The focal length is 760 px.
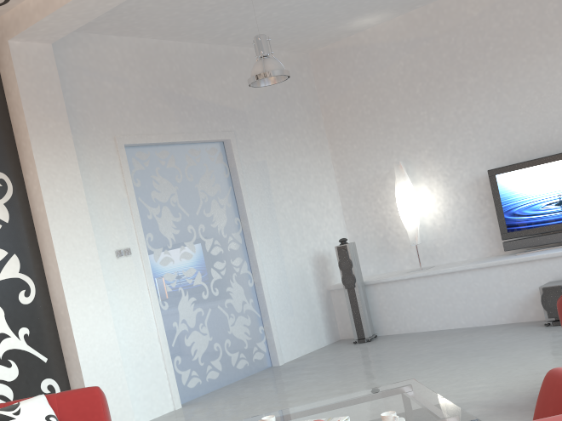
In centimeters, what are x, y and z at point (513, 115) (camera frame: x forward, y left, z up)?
(794, -243, 99)

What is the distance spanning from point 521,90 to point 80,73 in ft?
14.4

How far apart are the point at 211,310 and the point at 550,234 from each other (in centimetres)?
349

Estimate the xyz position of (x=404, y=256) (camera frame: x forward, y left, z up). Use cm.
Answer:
(893, -147, -55)

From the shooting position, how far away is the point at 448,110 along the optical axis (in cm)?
839

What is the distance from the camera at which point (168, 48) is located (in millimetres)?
7635

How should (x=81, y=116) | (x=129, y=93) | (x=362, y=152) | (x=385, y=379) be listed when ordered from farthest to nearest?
1. (x=362, y=152)
2. (x=129, y=93)
3. (x=81, y=116)
4. (x=385, y=379)

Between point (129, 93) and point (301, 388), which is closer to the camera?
point (301, 388)

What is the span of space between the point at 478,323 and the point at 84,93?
449cm

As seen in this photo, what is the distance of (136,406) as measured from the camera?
21.3ft

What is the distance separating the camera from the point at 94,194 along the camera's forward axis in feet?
21.7

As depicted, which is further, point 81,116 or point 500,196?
point 500,196

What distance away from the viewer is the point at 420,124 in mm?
8623

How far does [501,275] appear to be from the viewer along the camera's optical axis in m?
7.56

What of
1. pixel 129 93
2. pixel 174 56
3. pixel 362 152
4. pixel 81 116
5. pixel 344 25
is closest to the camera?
pixel 81 116

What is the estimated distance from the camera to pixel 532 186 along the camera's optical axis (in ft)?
25.1

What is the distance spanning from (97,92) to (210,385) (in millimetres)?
2974

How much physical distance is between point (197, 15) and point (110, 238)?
222 centimetres

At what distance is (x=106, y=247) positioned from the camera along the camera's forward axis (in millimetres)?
6584

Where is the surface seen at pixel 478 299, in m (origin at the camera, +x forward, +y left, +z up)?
(7.74, -2.04, -0.92)

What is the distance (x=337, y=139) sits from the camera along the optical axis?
9.35 metres

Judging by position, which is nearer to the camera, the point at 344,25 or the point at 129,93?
the point at 129,93

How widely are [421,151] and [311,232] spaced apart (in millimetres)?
1570
